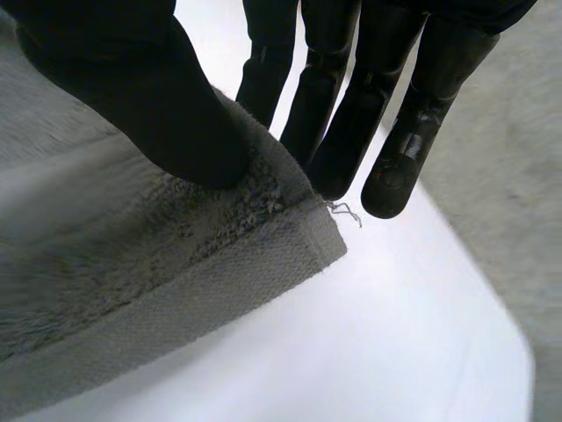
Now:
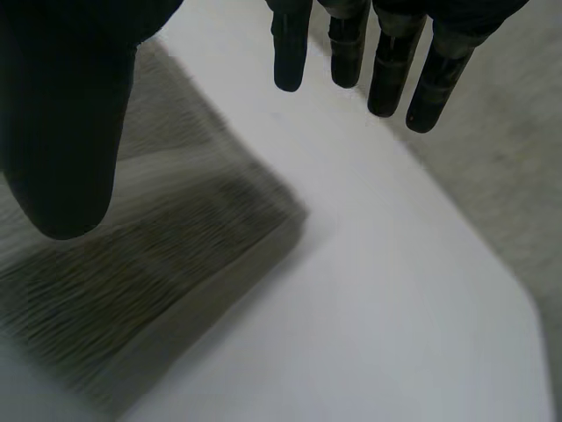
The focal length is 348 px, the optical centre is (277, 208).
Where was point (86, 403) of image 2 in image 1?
out of view
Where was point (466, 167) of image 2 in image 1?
[476, 200]
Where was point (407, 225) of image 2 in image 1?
[391, 271]
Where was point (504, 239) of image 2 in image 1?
[508, 280]
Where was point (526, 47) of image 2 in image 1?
[558, 78]
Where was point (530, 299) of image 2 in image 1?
[528, 346]
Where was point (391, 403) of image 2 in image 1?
out of view
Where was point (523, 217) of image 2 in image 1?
[531, 261]
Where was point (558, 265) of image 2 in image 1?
out of view
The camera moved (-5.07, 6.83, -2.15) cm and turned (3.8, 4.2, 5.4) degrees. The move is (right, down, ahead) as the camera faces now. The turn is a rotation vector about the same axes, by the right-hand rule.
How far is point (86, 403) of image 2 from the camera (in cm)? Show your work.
Match in image 1: out of view, so can't triangulate
Estimated depth ≈ 13.4 cm
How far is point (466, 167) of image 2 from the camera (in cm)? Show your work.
Match in image 1: (476, 200)
Lens distortion: small
With the camera's turn undone = (476, 200) rotated by (-3.8, -4.2, -5.4) degrees = (443, 206)
Shift in y = 206 - 167 = 39 px
Pixels from centre = 206 - 208 = -2 px
Depth = (focal length * move down - pixels from centre * move ahead) / shift = (348 * 6.83 - (-2) * (-2.15)) / 39 = (2376.84 - 4.3) / 39 = 2372.54 / 39 = 60.8 cm
